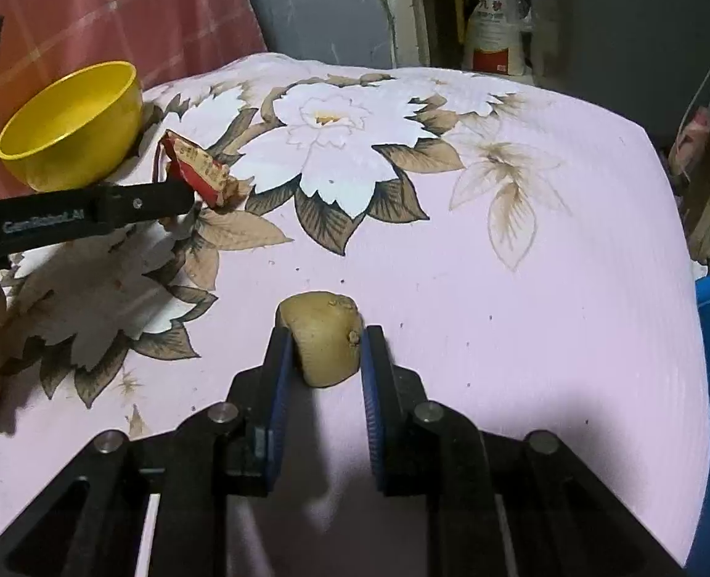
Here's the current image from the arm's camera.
- closest to cam between point [376, 349] and point [471, 52]?
= point [376, 349]
- In terms of distance to the camera, which is greater: point [561, 69] or point [590, 325]?
= point [561, 69]
- Give me the range from the camera to point [543, 383]. (Unit: m) A rough figure will do. Just the number.
= 0.10
- Work out how far point [519, 291] is from the camera's viewpoint. (Unit: m) A rough figure will do. Just the number.
= 0.12
- Distance from point [471, 52] to point [543, 383], in m? A rough figure will do. Just the number.
= 1.53
- Point [330, 549] is how far from the camera, in m? A rough figure will do. Just the number.
= 0.09
- How far is point [330, 549] to point [376, 349], in m? A rough figure will do. Just the number.
= 0.06
